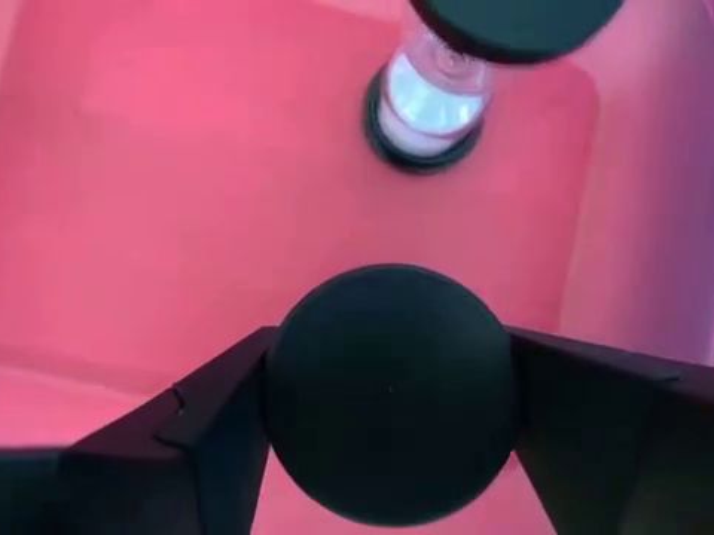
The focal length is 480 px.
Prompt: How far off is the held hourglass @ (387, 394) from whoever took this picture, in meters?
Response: 0.084 m

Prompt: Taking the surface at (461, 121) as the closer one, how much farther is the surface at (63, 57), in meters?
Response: 0.027 m

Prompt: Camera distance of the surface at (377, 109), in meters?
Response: 0.178 m

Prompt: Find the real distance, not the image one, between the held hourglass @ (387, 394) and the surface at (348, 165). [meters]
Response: 0.124 m

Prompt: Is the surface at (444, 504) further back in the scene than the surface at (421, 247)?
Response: nope

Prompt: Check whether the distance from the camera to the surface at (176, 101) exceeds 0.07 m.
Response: yep

